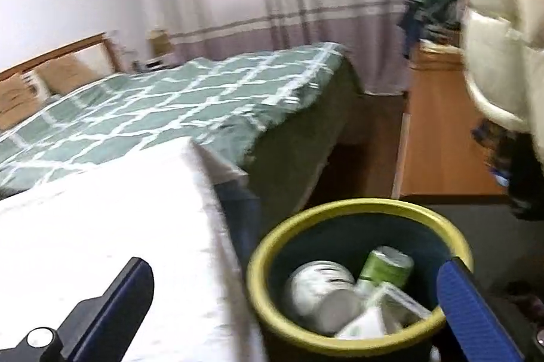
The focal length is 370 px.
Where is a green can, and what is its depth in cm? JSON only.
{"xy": [385, 265], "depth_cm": 42.3}
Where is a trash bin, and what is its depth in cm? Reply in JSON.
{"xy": [346, 348], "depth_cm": 27.3}
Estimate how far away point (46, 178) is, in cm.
115.2
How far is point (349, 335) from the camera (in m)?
0.367
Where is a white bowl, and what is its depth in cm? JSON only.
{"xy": [319, 291], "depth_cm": 39.1}
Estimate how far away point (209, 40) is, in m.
3.246
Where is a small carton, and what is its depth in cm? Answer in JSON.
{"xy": [382, 309], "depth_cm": 37.5}
